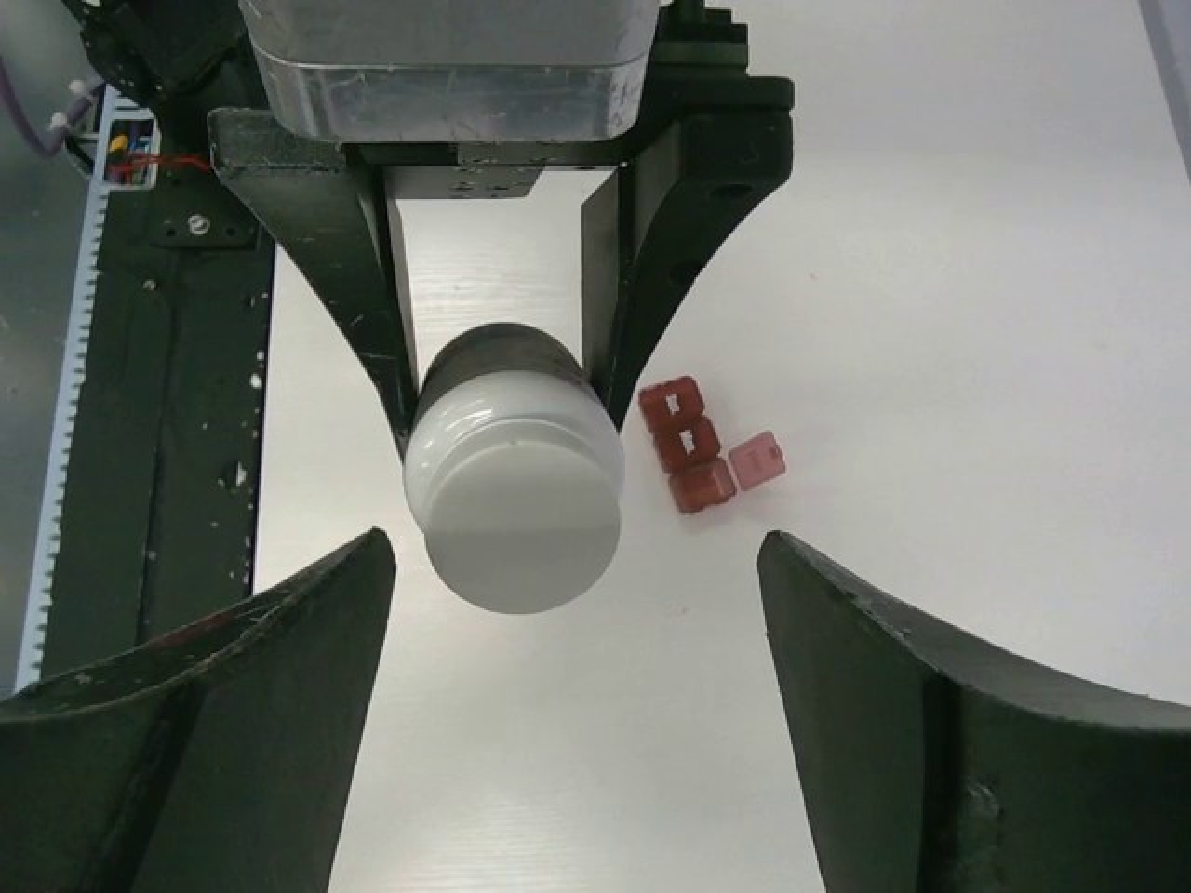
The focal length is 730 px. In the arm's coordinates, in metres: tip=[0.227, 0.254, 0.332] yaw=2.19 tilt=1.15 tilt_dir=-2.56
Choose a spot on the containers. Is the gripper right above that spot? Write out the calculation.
Containers: at (683, 445)
Going straight down, the gripper lands at: (577, 551)
Error right in the image ≈ 0.090 m
Error up in the image ≈ 0.110 m
Image right, in the arm's axes = (cos(yaw), sin(yaw)) = (cos(2.19), sin(2.19)) = (-0.580, 0.814)
Image up, in the arm's axes = (-sin(yaw), cos(yaw)) = (-0.814, -0.580)
Move = error right * image right + error up * image up = 0.090 * (-0.580, 0.814) + 0.110 * (-0.814, -0.580) = (-0.142, 0.009) m
New position = tip + move = (0.227, 0.254) + (-0.142, 0.009) = (0.085, 0.263) m
Length of the move = sqrt((-0.142)^2 + 0.009^2) = 0.142 m
Lined up (within 0.02 m)? 0.142 >= 0.02, so no
